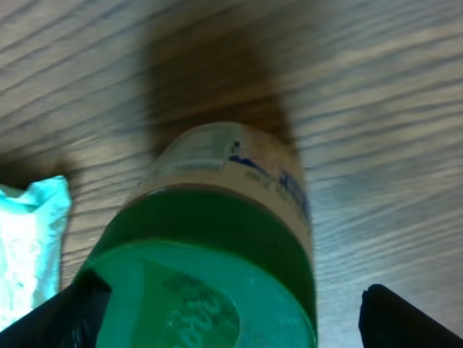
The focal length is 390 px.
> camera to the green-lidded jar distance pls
84 mm.
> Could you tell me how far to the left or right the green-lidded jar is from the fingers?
Left 6 mm.
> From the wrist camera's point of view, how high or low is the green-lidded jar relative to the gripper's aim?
Up 18 mm.
